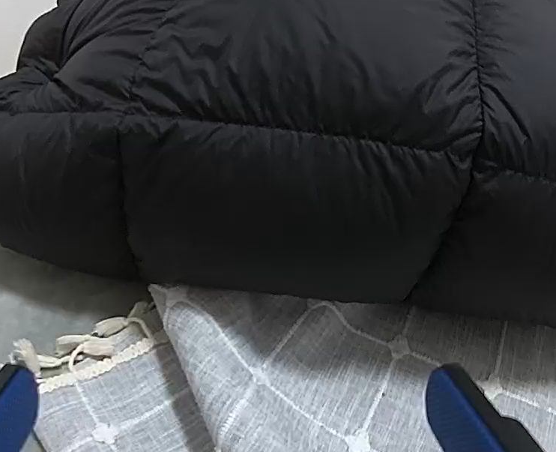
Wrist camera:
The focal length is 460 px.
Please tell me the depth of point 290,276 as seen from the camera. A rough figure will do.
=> That's 0.14 m.
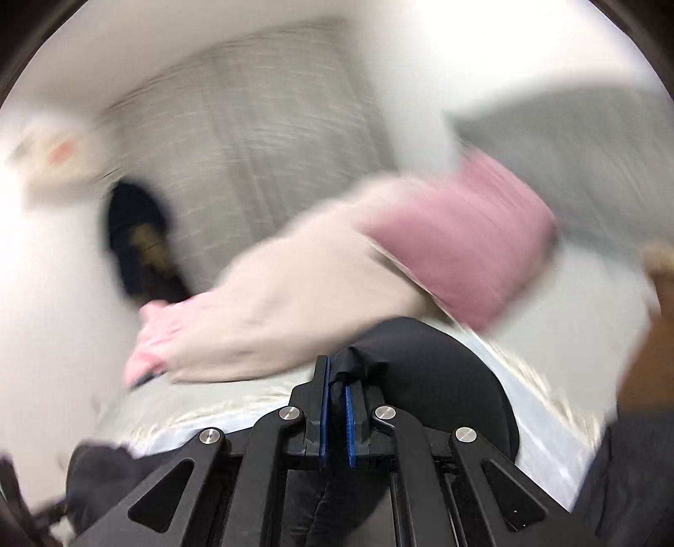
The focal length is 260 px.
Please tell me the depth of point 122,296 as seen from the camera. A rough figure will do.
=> That's 1.52 m.
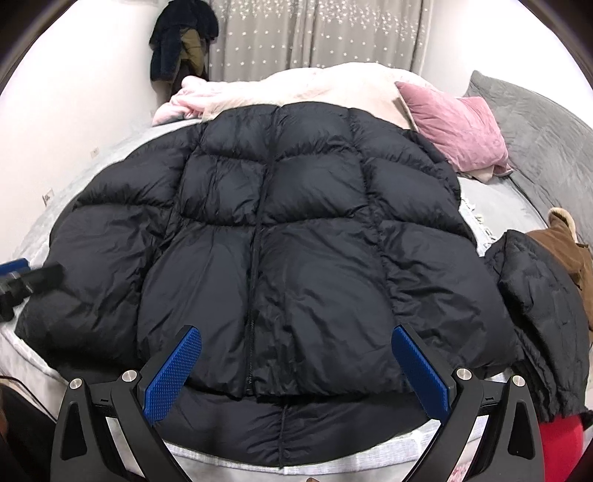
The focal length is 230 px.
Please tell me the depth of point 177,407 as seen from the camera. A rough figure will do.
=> That's 0.16 m.
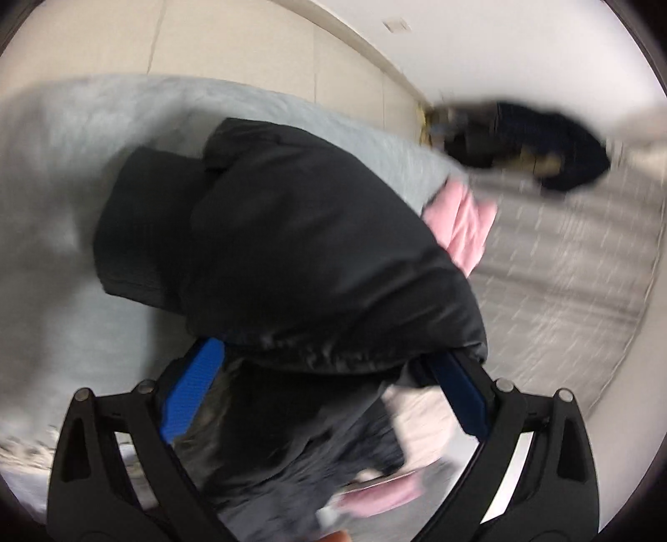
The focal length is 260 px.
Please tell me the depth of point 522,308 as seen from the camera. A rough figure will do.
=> That's 1.70 m.
